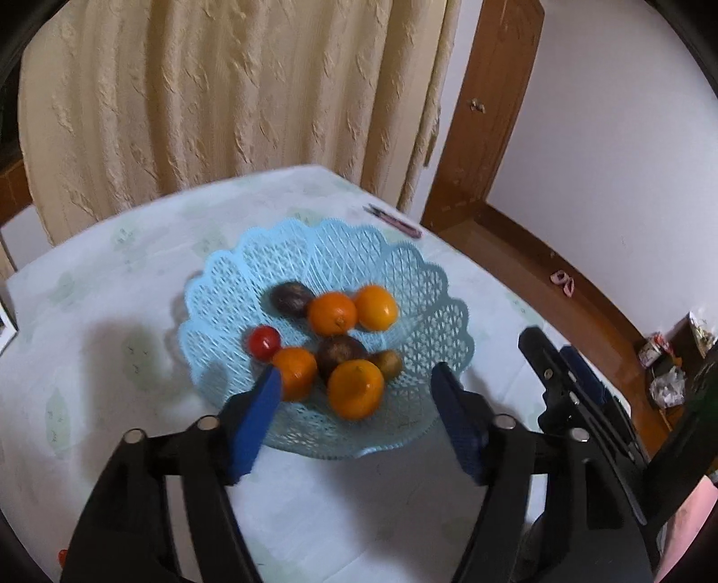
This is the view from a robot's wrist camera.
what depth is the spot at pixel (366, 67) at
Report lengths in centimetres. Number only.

56.7

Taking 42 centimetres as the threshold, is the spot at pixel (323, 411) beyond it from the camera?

no

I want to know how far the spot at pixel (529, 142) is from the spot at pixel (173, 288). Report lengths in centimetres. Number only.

243.4

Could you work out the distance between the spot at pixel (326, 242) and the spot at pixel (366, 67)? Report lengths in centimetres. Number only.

64.8

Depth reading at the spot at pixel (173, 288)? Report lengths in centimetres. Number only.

24.4

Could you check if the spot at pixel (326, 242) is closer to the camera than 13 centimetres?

no

